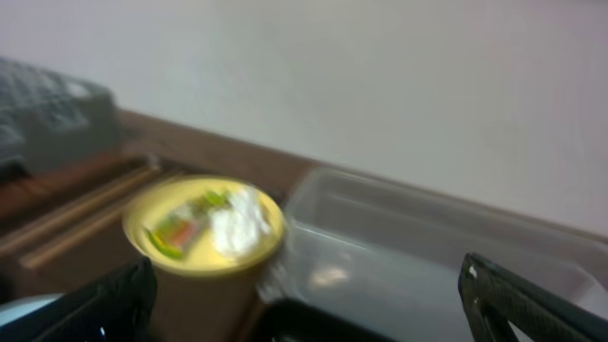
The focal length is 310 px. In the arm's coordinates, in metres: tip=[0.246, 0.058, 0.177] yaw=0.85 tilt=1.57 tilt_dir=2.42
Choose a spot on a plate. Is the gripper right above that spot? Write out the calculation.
Plate: pixel (203, 262)
Where the gripper would land: below the image
Error right in the image ≈ -0.087 m
Error up in the image ≈ 0.193 m
Image right, in the arm's axes = (cos(yaw), sin(yaw)) = (cos(0.85), sin(0.85)) = (0.660, 0.751)
Image up, in the arm's axes = (-sin(yaw), cos(yaw)) = (-0.751, 0.660)
Move = error right * image right + error up * image up = -0.087 * (0.660, 0.751) + 0.193 * (-0.751, 0.660) = (-0.202, 0.062) m
Goal = tip + move = (0.246, 0.058) + (-0.202, 0.062) = (0.044, 0.120) m
Distance to move = sqrt((-0.202)^2 + 0.062^2) = 0.211 m
Lined up (within 0.02 m)? 0.211 >= 0.02, so no
